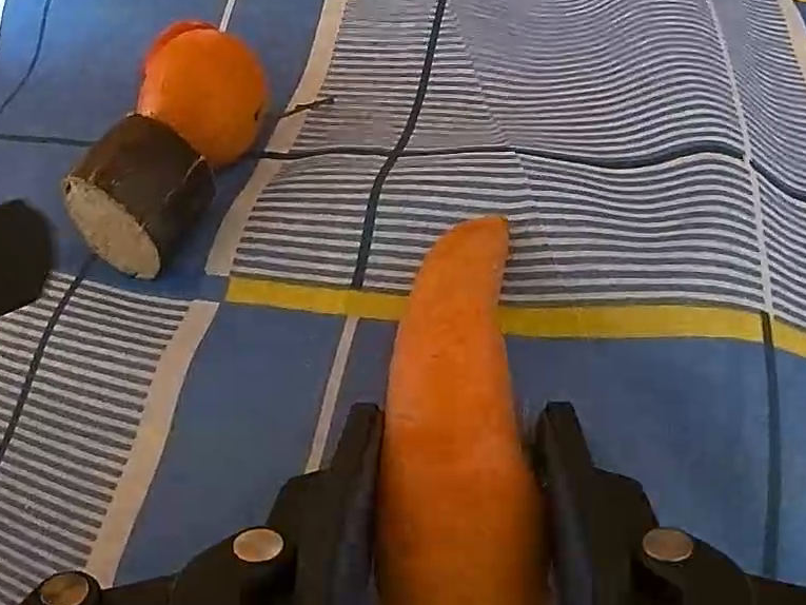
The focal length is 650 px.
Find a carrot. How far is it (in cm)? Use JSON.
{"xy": [459, 442], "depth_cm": 9.8}
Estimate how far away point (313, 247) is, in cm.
15.5
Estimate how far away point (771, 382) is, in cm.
12.2
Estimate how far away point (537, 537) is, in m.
0.090
